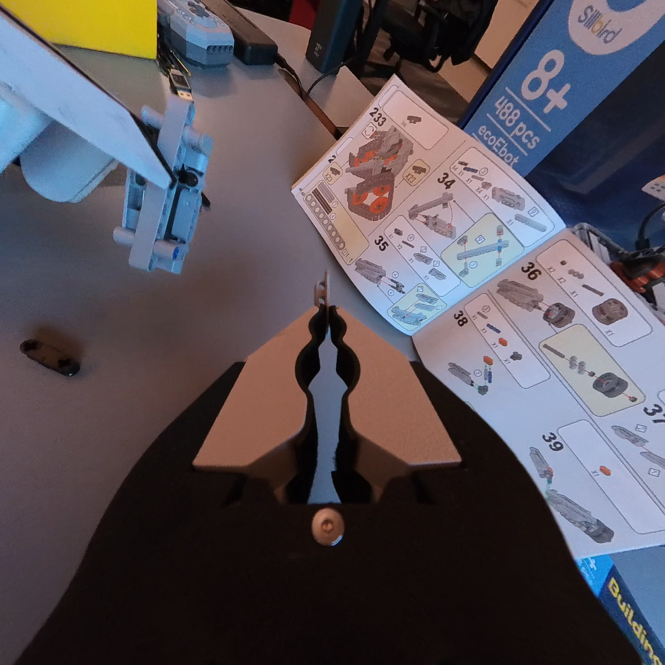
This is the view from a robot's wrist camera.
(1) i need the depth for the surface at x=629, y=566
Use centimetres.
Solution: 21.5cm
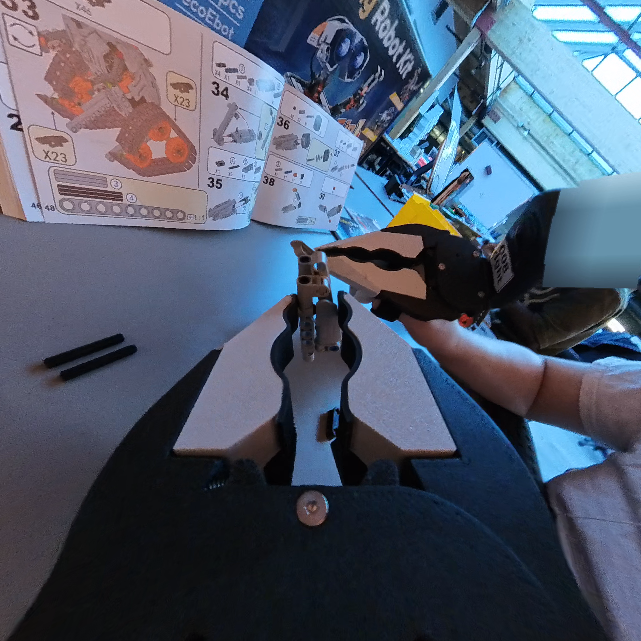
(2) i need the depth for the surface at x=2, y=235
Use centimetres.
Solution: 13.6cm
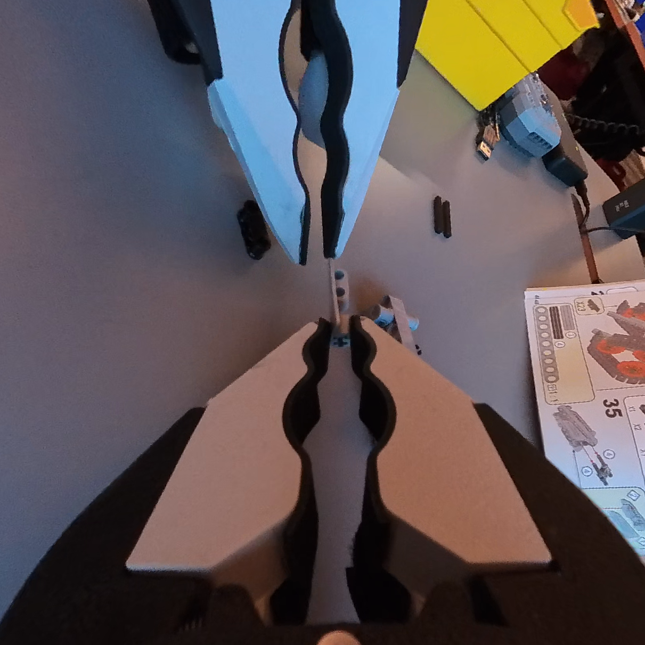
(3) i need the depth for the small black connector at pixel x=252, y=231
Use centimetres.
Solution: 17.9cm
